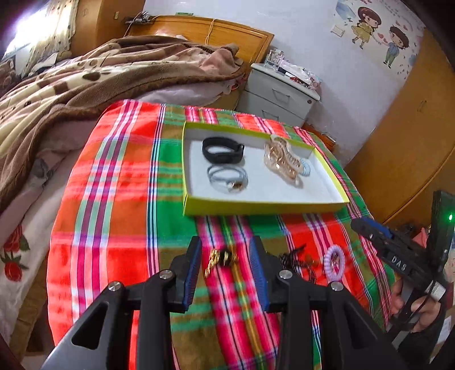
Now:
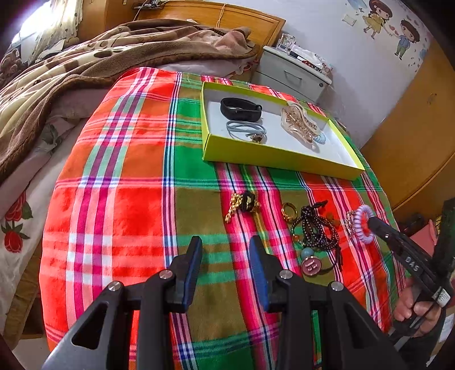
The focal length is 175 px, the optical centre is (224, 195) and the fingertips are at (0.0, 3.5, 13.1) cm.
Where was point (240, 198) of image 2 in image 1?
[218, 255]
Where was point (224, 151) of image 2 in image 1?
[203, 208]
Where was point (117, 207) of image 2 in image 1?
[109, 266]
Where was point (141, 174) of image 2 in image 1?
[127, 232]
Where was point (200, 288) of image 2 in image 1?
[184, 333]
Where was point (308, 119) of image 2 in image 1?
[292, 154]
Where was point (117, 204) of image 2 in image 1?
[108, 264]
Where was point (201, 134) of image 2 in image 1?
[182, 184]
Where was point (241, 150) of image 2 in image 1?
[219, 206]
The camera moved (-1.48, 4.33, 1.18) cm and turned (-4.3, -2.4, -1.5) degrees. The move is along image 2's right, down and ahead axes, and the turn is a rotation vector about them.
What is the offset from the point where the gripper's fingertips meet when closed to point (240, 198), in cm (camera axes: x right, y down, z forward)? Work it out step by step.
Same point in image 1: (218, 255)
Lens distortion: small
Corrected for the turn = (218, 255) rotated by (4.3, 2.4, 1.5) degrees = (224, 241)
Shift in y = 241 - 198 = 43 px
Pixels from centre = 241 - 195 = 46 px
Depth = (focal length · move down - pixels from centre · move ahead) / shift = (175 · 4.33 - 46 · 1.18) / 43 = (757.75 - 54.28) / 43 = 703.47 / 43 = 16.4 cm
Right of the camera = (x - centre x) · depth / focal length = (240 - 224) · 16.4 / 175 = 1.5 cm
Down from the camera = (y - centre y) · depth / focal length = (198 - 195) · 16.4 / 175 = 0.3 cm
Offset = (right, down, depth) - fingertips = (1.5, 0.3, 16.4) - (0.0, 3.5, 13.1) = (1.5, -3.2, 3.3) cm
Between the fingers? no
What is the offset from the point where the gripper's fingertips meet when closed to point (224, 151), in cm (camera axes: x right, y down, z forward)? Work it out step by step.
Same point in image 1: (203, 208)
Lens distortion: small
Corrected for the turn = (203, 208) rotated by (4.3, 2.4, 1.5) degrees = (210, 194)
Shift in y = 194 - 151 = 43 px
Pixels from centre = 194 - 195 = -1 px
Depth = (focal length · move down - pixels from centre · move ahead) / shift = (175 · 4.33 - (-1) · 1.18) / 43 = (757.75 - (-1.18)) / 43 = 758.93 / 43 = 17.6 cm
Right of the camera = (x - centre x) · depth / focal length = (224 - 224) · 17.6 / 175 = 0.0 cm
Down from the camera = (y - centre y) · depth / focal length = (151 - 195) · 17.6 / 175 = -4.4 cm
Offset = (right, down, depth) - fingertips = (0.0, -4.4, 17.6) - (0.0, 3.5, 13.1) = (0.0, -7.9, 4.5) cm
Between the fingers? no
